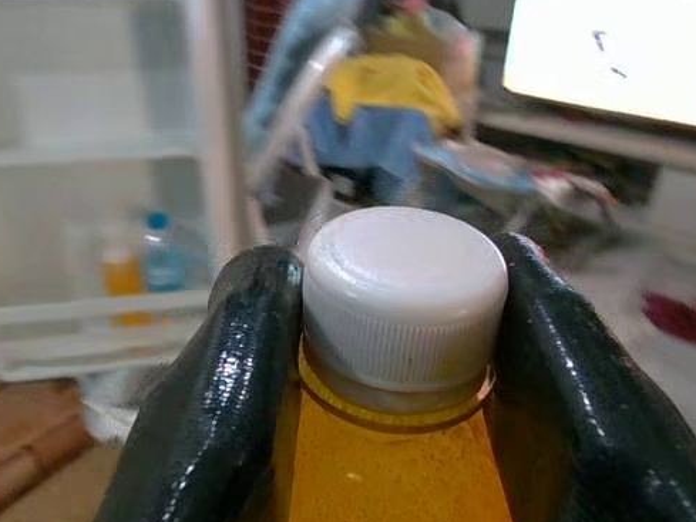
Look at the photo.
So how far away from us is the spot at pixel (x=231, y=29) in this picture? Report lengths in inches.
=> I'd say 29.5 inches.
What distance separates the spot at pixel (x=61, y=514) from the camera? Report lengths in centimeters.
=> Close to 93.7 centimeters.
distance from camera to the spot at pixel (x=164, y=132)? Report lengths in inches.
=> About 31.1 inches from the camera.
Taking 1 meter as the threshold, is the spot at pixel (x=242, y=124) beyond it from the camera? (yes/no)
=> No
